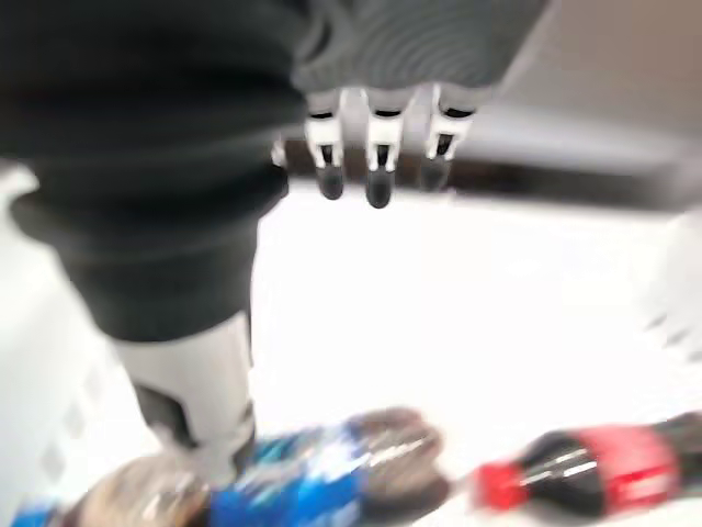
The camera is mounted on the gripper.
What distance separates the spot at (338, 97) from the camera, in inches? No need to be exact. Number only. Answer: 5
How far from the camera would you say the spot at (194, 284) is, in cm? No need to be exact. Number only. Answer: 6
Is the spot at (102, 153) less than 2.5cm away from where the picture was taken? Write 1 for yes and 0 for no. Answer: 0
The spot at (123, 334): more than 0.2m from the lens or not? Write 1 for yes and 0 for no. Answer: 0
